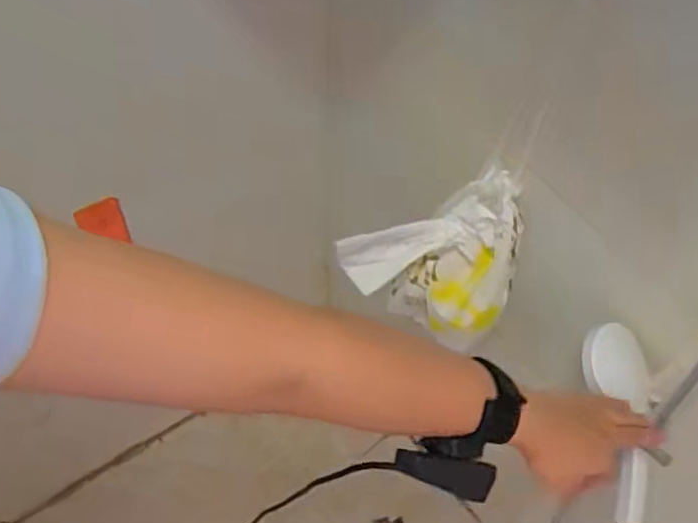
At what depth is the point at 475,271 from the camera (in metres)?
0.722

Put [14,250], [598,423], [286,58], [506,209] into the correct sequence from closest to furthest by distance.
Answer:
[14,250] < [598,423] < [506,209] < [286,58]

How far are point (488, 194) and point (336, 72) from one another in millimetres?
408

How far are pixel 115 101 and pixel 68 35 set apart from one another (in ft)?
0.462

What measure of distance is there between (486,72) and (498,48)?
62mm

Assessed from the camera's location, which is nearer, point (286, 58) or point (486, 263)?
point (486, 263)

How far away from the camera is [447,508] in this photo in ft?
4.375

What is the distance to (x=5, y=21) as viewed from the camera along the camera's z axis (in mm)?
1232

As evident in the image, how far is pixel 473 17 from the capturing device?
2.506 feet

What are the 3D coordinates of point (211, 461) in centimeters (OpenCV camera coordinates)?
(-28.8, 42.0, 139.4)

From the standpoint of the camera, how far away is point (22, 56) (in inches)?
49.97

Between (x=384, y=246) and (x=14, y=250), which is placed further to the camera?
(x=384, y=246)

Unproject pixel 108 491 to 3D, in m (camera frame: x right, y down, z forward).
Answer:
(-0.486, 0.465, 1.347)

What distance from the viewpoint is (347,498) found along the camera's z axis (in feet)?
4.485

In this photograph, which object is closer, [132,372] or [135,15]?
[132,372]

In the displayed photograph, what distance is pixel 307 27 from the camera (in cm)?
92.2

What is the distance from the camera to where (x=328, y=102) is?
3.569ft

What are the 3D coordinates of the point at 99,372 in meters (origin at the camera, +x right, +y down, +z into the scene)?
(-0.117, 0.052, 0.310)

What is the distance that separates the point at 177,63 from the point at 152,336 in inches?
37.11

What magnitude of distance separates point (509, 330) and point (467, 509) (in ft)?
1.944

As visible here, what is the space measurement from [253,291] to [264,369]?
1.70 inches

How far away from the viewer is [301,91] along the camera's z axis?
42.60 inches

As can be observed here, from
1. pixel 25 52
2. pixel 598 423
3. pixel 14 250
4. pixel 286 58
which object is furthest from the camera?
pixel 25 52
